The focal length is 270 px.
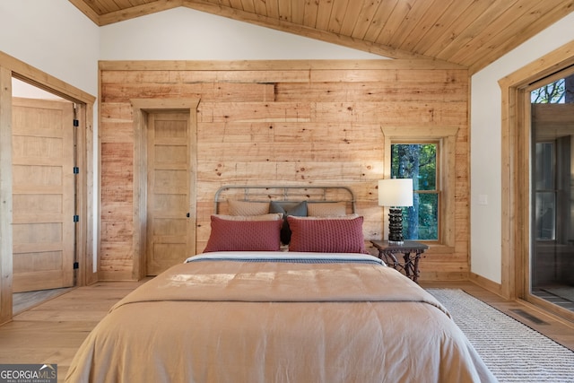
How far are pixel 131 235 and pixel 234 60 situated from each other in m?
2.66

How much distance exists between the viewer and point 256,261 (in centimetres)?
222

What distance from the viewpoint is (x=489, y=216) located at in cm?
326

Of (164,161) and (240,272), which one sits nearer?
(240,272)

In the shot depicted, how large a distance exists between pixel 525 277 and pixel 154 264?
4.47 metres

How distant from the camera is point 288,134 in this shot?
3.54 m

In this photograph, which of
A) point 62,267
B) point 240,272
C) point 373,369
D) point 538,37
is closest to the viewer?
point 373,369

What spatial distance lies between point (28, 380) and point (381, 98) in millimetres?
4163

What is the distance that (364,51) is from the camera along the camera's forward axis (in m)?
3.53

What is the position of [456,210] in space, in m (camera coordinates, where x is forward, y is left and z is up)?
(3.57, -2.23, -0.25)

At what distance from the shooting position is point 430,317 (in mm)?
1263

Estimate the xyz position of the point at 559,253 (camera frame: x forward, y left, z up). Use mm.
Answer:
(2676, -2676, -608)

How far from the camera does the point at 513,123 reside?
2979mm

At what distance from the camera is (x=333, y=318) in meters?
1.25

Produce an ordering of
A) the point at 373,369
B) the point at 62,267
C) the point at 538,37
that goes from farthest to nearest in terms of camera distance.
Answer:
the point at 62,267, the point at 538,37, the point at 373,369

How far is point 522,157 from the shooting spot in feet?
9.66

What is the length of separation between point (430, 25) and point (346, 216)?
7.46ft

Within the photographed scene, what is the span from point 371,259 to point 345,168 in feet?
5.13

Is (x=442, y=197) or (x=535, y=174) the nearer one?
(x=535, y=174)

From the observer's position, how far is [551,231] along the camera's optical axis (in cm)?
275

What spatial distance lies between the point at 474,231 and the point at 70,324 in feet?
14.8

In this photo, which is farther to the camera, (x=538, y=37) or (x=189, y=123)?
(x=189, y=123)

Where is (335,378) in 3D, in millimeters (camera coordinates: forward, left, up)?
(1147, -206, -787)
